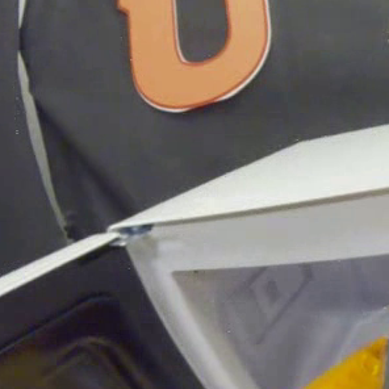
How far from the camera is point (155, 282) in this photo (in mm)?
229

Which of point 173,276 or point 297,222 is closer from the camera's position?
point 297,222

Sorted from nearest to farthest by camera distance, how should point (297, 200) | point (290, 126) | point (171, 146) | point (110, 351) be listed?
point (297, 200) → point (110, 351) → point (290, 126) → point (171, 146)

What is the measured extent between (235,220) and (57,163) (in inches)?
27.62

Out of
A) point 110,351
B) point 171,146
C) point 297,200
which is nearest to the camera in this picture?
point 297,200

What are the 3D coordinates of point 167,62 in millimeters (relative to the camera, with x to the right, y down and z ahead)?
(-57, -232, 660)

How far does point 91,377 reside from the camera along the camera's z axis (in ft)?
0.628

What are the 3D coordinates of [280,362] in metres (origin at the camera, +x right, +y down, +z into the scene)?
(0.054, 0.145, 0.299)

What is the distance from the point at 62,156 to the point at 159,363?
658 mm

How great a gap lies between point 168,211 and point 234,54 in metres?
0.442

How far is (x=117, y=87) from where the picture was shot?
71.5 centimetres

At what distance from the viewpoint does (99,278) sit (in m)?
0.208

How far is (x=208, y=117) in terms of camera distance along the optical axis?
0.649 metres

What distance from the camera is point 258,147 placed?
0.618 meters

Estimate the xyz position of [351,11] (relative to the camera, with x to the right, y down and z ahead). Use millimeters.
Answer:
(195, -290, 505)

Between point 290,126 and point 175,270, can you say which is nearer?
point 175,270

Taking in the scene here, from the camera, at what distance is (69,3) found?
0.714 m

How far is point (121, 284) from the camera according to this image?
21.7 cm

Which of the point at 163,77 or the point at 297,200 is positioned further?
the point at 163,77

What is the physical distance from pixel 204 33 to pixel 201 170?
0.241m

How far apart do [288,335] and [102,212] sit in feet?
1.770

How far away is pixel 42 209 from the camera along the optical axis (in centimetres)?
78.9

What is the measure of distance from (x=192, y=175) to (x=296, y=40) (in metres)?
0.285
